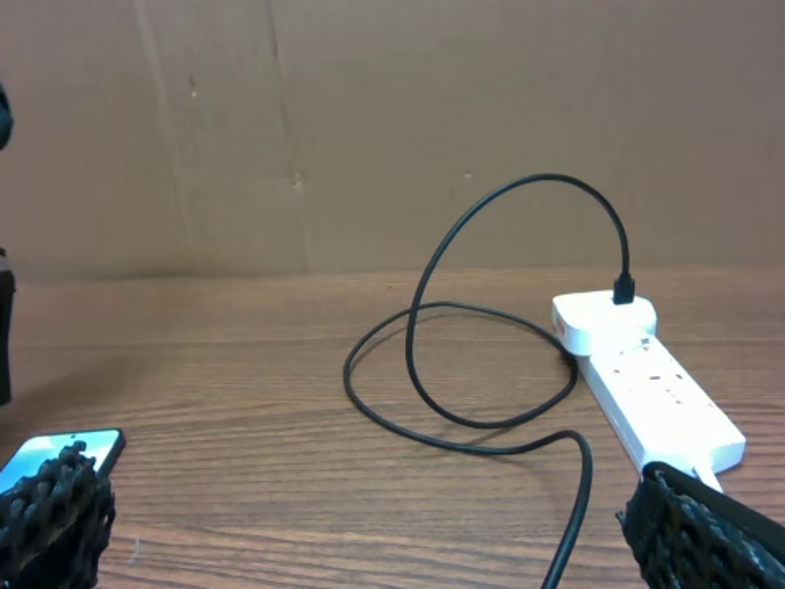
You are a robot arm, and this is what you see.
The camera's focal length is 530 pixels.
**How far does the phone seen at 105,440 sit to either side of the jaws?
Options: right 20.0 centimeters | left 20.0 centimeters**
left 20.0 centimeters

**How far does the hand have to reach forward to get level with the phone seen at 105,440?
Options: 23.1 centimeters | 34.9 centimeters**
23.1 centimeters

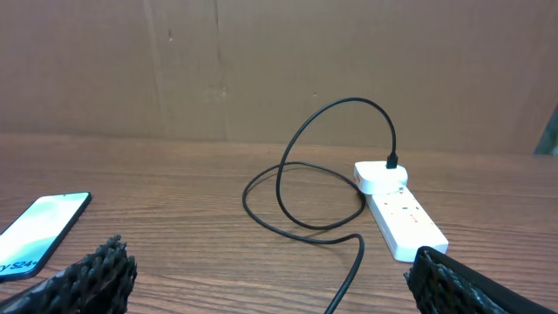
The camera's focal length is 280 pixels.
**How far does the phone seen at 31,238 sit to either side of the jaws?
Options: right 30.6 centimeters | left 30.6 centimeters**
left 30.6 centimeters

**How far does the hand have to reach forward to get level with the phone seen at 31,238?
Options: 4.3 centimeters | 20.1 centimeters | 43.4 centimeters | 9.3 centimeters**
20.1 centimeters

